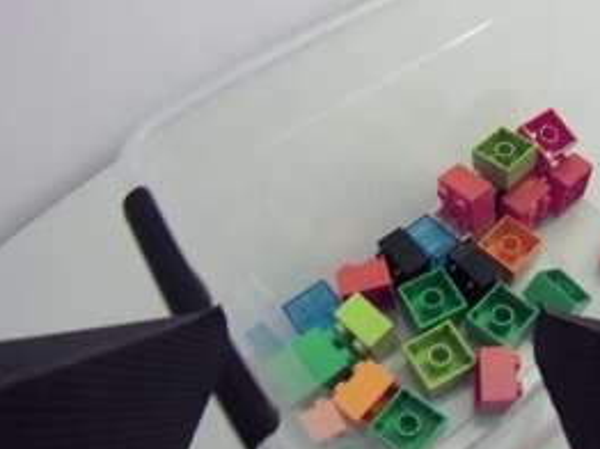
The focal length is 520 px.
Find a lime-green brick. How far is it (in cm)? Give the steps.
Location: (362, 326)
Edges: (341, 304), (391, 354)
Apparent size = sqrt((391 - 341)**2 + (354 - 304)**2) = 71 px
True size ~ 4.2 cm
Depth = focal length * true size / apparent size = 520 * 4.2 / 71 = 30.8 cm
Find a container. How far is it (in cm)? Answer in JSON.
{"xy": [291, 166], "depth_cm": 25.8}
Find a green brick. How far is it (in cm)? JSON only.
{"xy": [408, 424], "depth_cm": 26.8}
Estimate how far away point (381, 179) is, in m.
0.31
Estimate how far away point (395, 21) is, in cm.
25.1
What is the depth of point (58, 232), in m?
0.41
